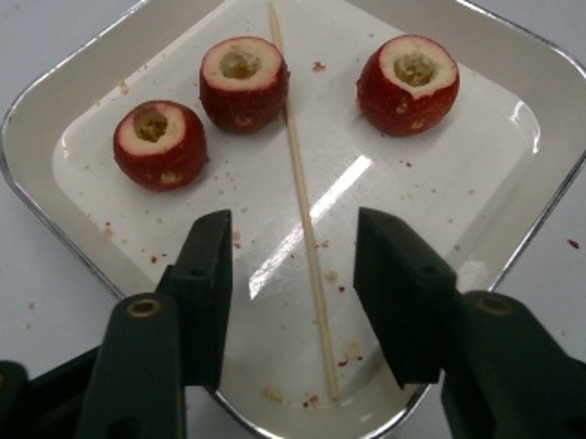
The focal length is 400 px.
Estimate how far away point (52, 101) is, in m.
0.14
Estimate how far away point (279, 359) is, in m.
0.11
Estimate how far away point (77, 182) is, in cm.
13.7
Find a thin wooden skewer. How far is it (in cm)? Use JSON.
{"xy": [310, 240], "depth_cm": 12.4}
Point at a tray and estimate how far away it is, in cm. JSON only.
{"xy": [471, 178], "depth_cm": 12.9}
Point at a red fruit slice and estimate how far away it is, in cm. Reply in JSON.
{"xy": [162, 158], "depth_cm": 11.8}
